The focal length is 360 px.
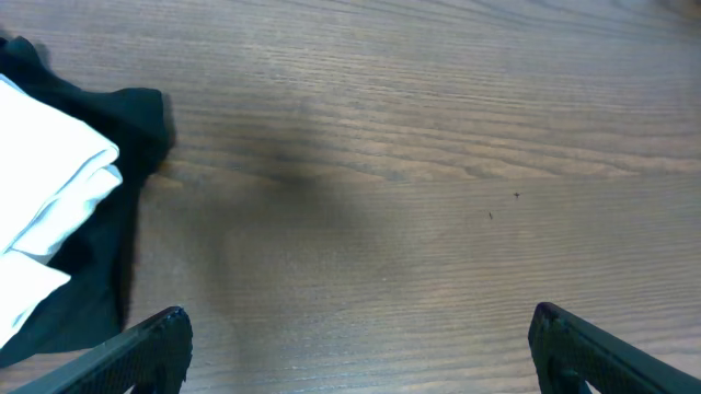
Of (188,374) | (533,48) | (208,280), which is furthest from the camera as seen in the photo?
(533,48)

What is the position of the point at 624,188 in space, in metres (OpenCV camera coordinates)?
(0.280, -0.009, 0.363)

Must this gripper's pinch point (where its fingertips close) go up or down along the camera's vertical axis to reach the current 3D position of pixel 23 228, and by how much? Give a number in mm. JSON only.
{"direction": "up", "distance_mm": 21}

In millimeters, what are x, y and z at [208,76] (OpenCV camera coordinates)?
(-125, -105, 305)

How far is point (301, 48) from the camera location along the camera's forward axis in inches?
13.26

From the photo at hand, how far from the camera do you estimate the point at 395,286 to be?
0.903 ft

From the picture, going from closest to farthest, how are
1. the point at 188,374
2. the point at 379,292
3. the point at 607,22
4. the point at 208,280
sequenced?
the point at 188,374 → the point at 208,280 → the point at 379,292 → the point at 607,22

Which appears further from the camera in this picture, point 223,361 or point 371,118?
point 371,118

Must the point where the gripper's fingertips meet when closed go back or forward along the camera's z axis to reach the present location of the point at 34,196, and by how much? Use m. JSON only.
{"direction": "forward", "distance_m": 0.056}

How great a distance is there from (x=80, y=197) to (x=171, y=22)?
21.9 cm

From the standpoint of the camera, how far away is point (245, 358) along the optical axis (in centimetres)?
23.5

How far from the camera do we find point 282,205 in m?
0.278

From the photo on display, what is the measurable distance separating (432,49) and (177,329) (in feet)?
1.193

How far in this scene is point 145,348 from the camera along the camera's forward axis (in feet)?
0.248

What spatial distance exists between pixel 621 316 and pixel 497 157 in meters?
0.176

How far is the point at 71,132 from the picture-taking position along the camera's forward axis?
163 mm

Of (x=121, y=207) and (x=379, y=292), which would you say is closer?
(x=121, y=207)

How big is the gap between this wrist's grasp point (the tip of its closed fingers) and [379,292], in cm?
18.1

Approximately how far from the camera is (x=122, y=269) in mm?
235

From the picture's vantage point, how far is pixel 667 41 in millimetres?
473

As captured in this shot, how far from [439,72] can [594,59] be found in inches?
8.52

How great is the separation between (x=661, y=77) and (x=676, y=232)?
0.214 meters

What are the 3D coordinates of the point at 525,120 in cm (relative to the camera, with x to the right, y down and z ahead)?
(17.7, -7.9, 36.6)

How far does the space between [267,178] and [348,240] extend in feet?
0.265

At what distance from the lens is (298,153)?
0.297m

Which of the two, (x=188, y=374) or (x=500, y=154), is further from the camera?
(x=500, y=154)

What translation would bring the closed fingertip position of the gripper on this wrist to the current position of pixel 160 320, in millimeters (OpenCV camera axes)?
(-44, -5, -13)
